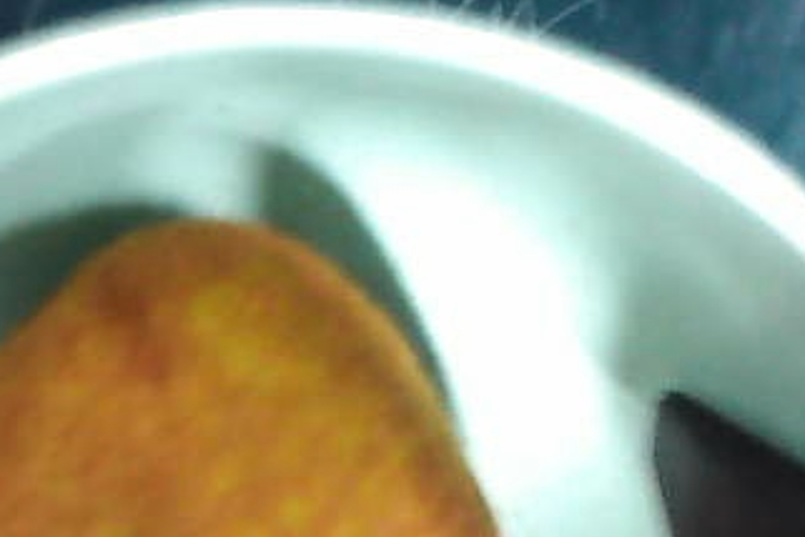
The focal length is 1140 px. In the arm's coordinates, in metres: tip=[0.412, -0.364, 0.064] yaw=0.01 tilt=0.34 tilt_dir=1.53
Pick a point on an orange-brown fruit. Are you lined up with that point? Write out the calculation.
Orange-brown fruit: at (209, 495)
Going straight down, the gripper lands at: (286, 430)
Offset right in the image ≈ -0.007 m
Offset up in the image ≈ -0.001 m
Image right, in the arm's axes = (cos(yaw), sin(yaw)) = (cos(0.01), sin(0.01)) = (1.000, 0.010)
Image up, in the arm's axes = (-sin(yaw), cos(yaw)) = (-0.010, 1.000)
Move = offset right × image right + offset up × image up = -0.007 × (1.000, 0.010) + (-0.001) × (-0.010, 1.000) = (-0.007, -0.001) m
Goal = tip + move = (0.412, -0.364) + (-0.007, -0.001) = (0.405, -0.365) m
Distance to move = √((-0.007)² + (-0.001)²) = 0.007 m
Lined up (within 0.02 m)? 0.007 < 0.02, so yes
